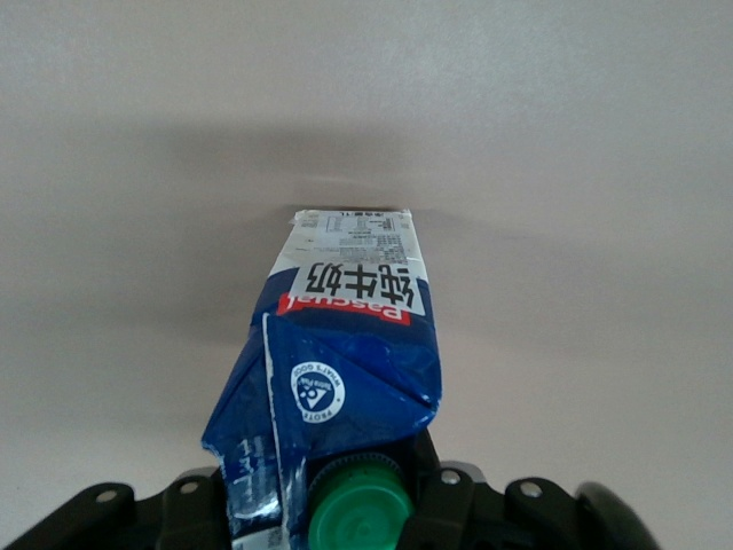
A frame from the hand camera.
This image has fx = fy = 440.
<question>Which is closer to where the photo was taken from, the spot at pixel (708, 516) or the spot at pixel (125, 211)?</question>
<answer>The spot at pixel (125, 211).</answer>
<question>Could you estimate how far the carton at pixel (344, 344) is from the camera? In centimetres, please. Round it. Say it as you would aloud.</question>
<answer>Twelve centimetres.</answer>
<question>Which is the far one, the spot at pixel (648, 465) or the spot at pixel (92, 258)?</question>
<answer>The spot at pixel (648, 465).</answer>
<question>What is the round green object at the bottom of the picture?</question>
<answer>It is a plastic screw cap.</answer>
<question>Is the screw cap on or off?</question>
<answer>The screw cap is on.</answer>
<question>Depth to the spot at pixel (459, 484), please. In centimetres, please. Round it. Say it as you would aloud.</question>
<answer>Eleven centimetres.</answer>
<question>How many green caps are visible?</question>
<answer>One green cap.</answer>
